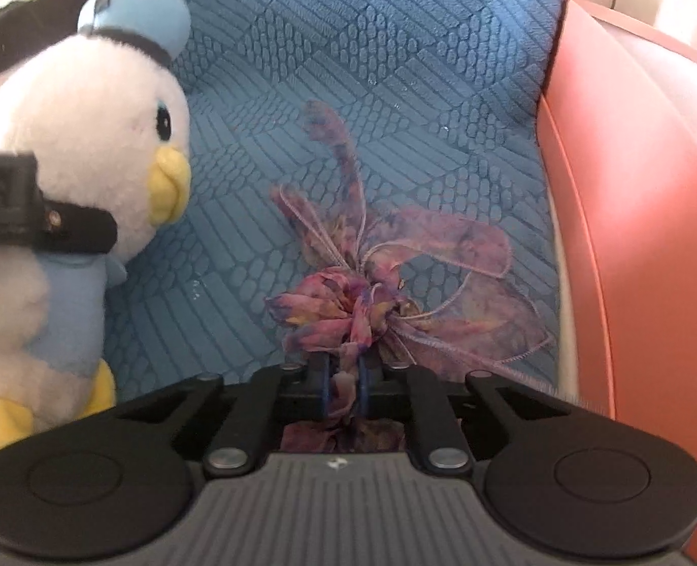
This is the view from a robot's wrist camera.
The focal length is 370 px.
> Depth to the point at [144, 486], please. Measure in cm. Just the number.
4.5
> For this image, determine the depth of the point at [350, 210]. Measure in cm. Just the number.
24.3
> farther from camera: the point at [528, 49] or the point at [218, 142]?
point at [218, 142]
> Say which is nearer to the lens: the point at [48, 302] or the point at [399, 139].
point at [48, 302]
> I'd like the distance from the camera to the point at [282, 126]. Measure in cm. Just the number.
29.6
